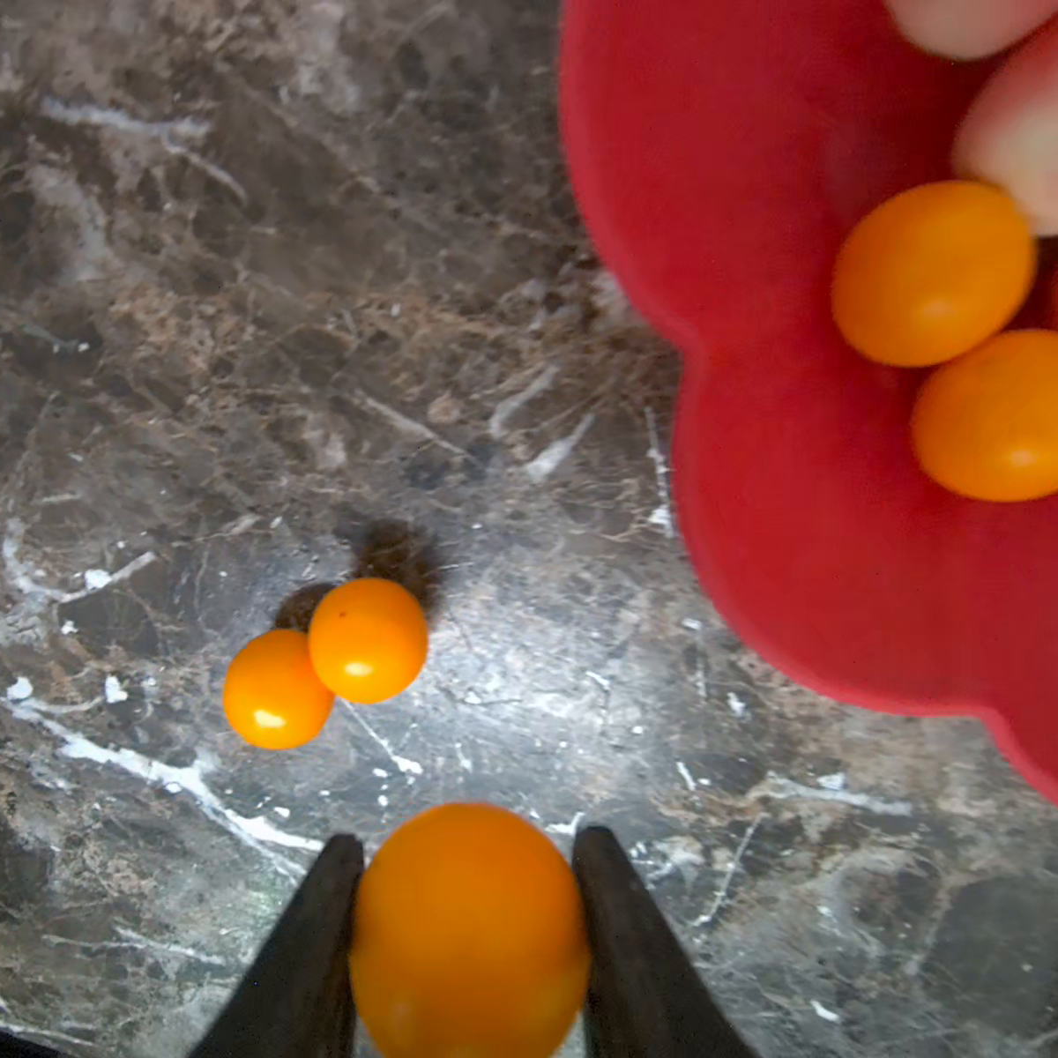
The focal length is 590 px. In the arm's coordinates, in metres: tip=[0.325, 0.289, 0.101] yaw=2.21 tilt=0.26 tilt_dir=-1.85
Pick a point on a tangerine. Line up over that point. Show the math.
Tangerine: at (467, 927)
Where the gripper would land: (473, 865)
Gap right in the image ≈ 0.003 m
Gap up in the image ≈ 0.009 m (measured in the arm's xy plane; from this camera angle, the point appears below the landing spot)
Image right, in the arm's axes = (cos(yaw), sin(yaw)) = (cos(2.21), sin(2.21)) = (-0.597, 0.803)
Image up, in the arm's axes = (-sin(yaw), cos(yaw)) = (-0.803, -0.597)
Move = gap right · image right + gap up · image up = 0.003 · (-0.597, 0.803) + 0.009 · (-0.803, -0.597) = (-0.009, -0.003) m
Target = tip + move = (0.325, 0.289) + (-0.009, -0.003) = (0.316, 0.286) m
Distance to move = √((-0.009)² + (-0.003)²) = 0.009 m
Lined up before the move (within 0.02 m)? 0.009 < 0.02, so yes
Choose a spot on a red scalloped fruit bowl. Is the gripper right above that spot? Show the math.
Red scalloped fruit bowl: at (819, 548)
Where the gripper would land: (473, 865)
Gap right in the image ≈ 0.065 m
Gap up in the image ≈ 0.037 m
Image right, in the arm's axes = (cos(yaw), sin(yaw)) = (cos(2.21), sin(2.21)) = (-0.597, 0.803)
Image up, in the arm's axes = (-sin(yaw), cos(yaw)) = (-0.803, -0.597)
Move = gap right · image right + gap up · image up = 0.065 · (-0.597, 0.803) + 0.037 · (-0.803, -0.597) = (-0.069, 0.030) m
Target = tip + move = (0.325, 0.289) + (-0.069, 0.030) = (0.256, 0.319) m
Distance to move = √((-0.069)² + 0.030²) = 0.075 m
Lined up (within 0.02 m)? 0.075 ≥ 0.02, so no
